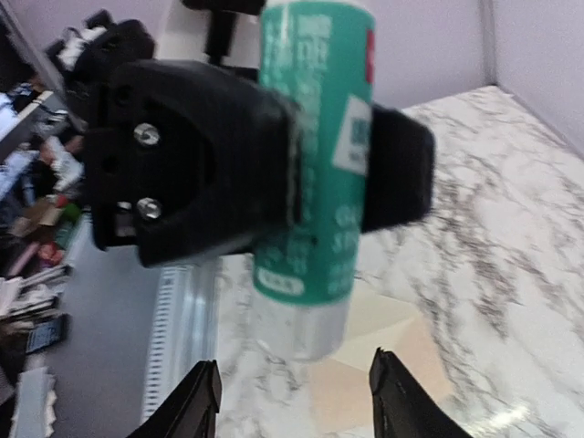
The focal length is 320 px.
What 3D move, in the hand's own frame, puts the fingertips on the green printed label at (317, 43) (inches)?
0.1 right, 3.6 up and 0.5 back
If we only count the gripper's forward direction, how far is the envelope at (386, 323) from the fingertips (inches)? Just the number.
8.1
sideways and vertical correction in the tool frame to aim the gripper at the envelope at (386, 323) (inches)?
5.0 right and 7.5 down
